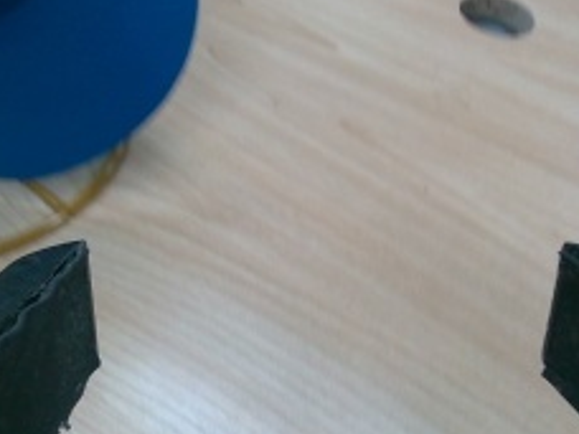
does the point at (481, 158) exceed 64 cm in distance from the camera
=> no
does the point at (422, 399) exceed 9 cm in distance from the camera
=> yes
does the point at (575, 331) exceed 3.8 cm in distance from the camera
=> yes
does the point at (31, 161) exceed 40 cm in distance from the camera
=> no
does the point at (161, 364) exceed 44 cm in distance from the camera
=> no
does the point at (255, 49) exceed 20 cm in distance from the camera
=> yes
